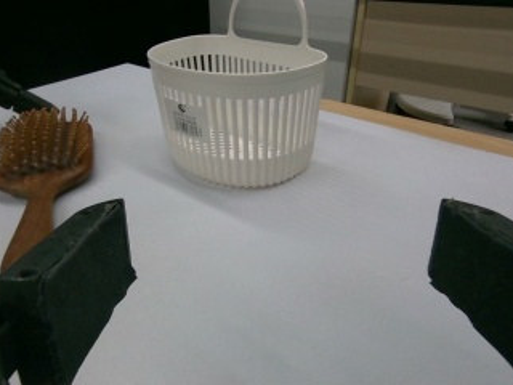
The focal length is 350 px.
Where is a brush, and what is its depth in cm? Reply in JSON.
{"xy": [39, 159], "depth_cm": 31.2}
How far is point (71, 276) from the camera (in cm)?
6.7
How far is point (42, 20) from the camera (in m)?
0.992
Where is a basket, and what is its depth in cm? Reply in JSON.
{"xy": [238, 84], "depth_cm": 24.9}
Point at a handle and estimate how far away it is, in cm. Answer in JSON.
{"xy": [303, 28], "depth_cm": 30.0}
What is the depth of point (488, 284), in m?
0.077
